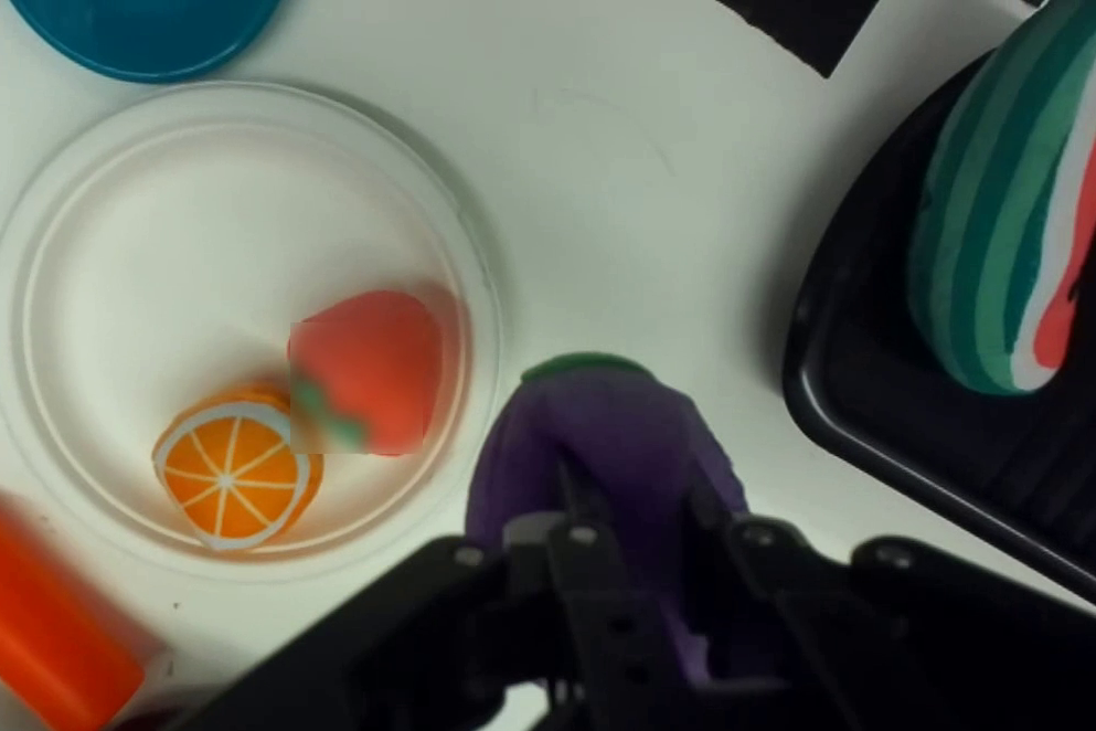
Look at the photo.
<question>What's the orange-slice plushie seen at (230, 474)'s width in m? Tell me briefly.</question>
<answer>It measures about 0.042m.</answer>
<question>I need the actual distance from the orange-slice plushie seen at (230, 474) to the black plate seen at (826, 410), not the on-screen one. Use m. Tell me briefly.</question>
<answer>They're about 0.209m apart.</answer>
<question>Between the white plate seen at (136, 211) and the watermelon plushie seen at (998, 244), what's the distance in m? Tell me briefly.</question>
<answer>I'd say 0.281m.</answer>
